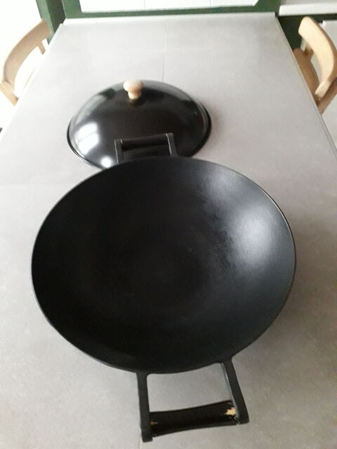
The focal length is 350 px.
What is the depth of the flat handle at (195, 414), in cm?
36.3
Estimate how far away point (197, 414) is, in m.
0.352
